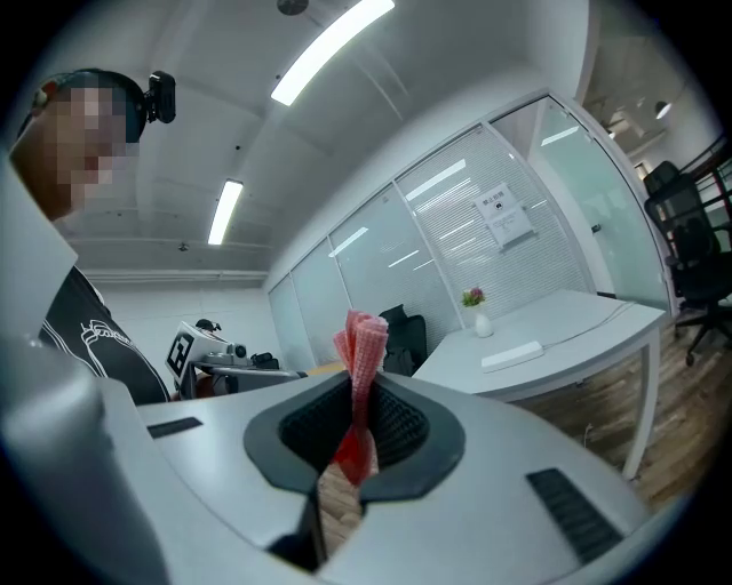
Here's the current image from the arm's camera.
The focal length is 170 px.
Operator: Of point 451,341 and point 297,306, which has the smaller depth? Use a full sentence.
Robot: Of point 451,341 and point 297,306, the one in front from the camera's view is point 451,341.
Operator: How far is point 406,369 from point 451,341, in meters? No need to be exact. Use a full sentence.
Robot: Taking depth into account, point 406,369 and point 451,341 are 0.4 meters apart.
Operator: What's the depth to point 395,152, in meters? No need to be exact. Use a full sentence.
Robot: Measured from the camera, point 395,152 is 1.7 meters away.
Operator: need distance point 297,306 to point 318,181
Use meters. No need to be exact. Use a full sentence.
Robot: Taking depth into account, point 297,306 and point 318,181 are 2.2 meters apart.
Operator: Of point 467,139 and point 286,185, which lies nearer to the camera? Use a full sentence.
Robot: Comparing point 467,139 and point 286,185, the smaller distance from the camera belongs to point 467,139.
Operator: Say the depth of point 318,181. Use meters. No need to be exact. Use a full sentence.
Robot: In this image, the depth of point 318,181 is roughly 2.6 meters.
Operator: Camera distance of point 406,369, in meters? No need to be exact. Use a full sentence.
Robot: The depth of point 406,369 is 1.3 meters.
